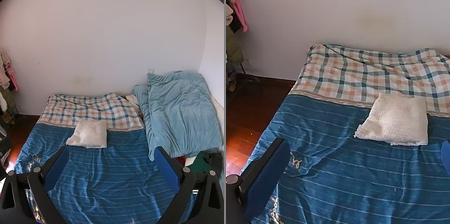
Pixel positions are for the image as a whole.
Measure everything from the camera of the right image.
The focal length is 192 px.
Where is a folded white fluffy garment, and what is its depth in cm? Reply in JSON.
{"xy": [396, 123], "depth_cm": 79.1}
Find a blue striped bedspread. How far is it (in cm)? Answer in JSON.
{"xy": [363, 189], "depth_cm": 63.1}
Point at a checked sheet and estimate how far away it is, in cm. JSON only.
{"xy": [388, 75], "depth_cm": 111.2}
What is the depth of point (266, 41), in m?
1.470
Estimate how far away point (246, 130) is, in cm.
134.8
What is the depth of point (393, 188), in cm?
62.9
